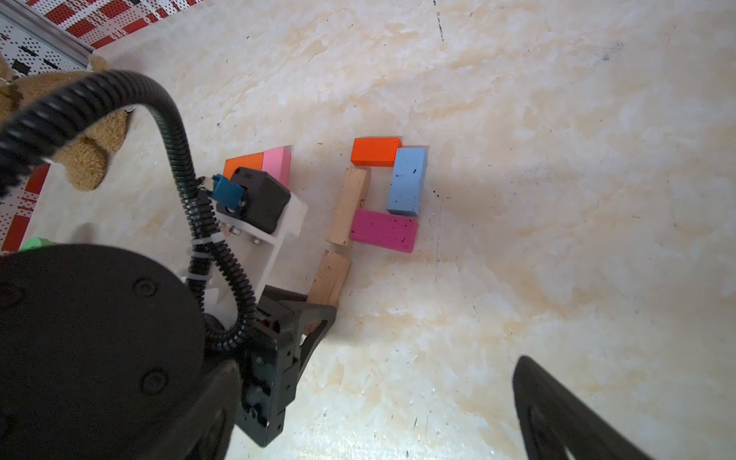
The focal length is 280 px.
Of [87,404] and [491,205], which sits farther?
[491,205]

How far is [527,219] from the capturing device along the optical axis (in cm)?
23.1

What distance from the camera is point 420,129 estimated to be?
0.287 metres

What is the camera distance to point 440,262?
24.8cm

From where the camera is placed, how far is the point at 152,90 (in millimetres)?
97

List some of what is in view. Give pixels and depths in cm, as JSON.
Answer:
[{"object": "tan block", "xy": [349, 207], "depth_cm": 27.9}, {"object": "orange block", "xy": [375, 150], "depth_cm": 28.6}, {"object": "magenta block", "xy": [381, 231], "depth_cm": 26.0}, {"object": "light blue block", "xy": [407, 181], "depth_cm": 26.3}]

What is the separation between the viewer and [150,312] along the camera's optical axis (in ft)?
0.283

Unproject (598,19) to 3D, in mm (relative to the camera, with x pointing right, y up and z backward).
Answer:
(213, 182, -250)

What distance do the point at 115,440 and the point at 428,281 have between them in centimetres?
21.3

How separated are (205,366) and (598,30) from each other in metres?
0.393

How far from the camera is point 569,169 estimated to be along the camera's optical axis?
22.9 centimetres

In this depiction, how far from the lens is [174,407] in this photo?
78mm

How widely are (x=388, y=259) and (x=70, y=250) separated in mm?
215

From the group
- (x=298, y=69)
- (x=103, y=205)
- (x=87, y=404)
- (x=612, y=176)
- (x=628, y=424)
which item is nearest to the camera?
(x=87, y=404)

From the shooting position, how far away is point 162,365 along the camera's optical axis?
8.1 centimetres

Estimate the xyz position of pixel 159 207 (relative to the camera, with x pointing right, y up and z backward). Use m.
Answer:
(-0.300, 0.031, -0.403)

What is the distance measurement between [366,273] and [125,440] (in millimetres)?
210

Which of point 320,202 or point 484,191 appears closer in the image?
point 484,191
